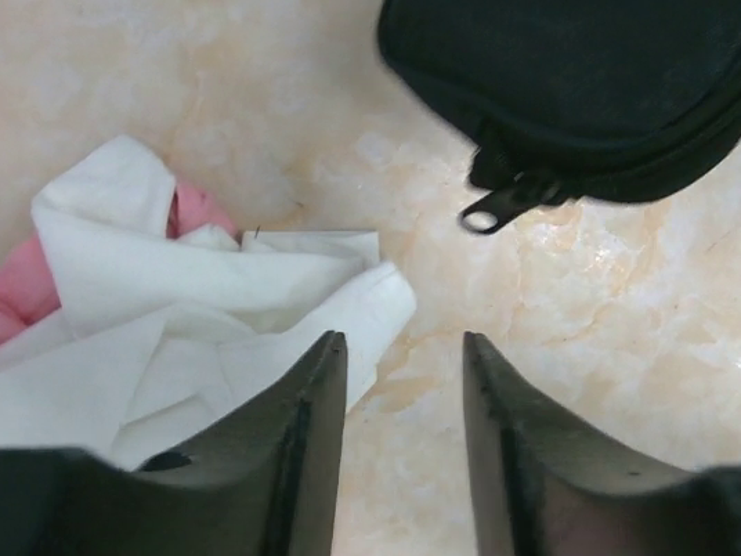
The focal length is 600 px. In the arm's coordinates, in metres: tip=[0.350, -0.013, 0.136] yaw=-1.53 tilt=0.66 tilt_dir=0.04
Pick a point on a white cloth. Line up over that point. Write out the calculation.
White cloth: at (194, 314)
Spot straight below the gripper: (405, 262)
Gap right in the image ≈ -0.080 m
Gap up in the image ≈ -0.012 m
Image right, in the arm's axes = (cos(yaw), sin(yaw)) = (cos(-1.53), sin(-1.53)) = (0.041, -0.999)
Image up, in the arm's axes = (-sin(yaw), cos(yaw)) = (0.999, 0.041)
Move = gap right × image right + gap up × image up = -0.080 × (0.041, -0.999) + (-0.012) × (0.999, 0.041) = (-0.015, 0.079) m
Target = tip + move = (0.350, -0.013) + (-0.015, 0.079) = (0.335, 0.066) m
Distance to move = √((-0.015)² + 0.079²) = 0.080 m
Already lined up (within 0.02 m)? 0.080 ≥ 0.02, so no
